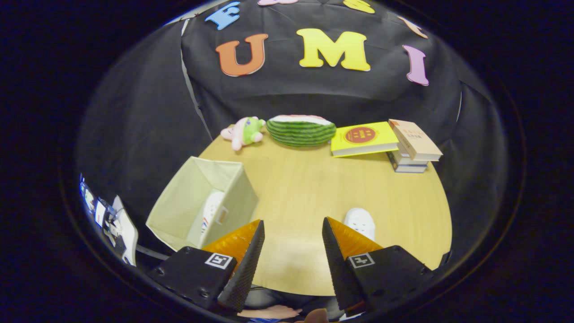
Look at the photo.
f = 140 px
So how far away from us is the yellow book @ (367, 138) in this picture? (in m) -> It's about 0.510 m away.
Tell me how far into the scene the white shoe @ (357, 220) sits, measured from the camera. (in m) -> I'd say 0.311 m.
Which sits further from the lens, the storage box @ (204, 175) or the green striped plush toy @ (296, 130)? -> The green striped plush toy is further.
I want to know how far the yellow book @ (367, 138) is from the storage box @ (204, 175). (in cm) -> I'd say 62.2 cm.
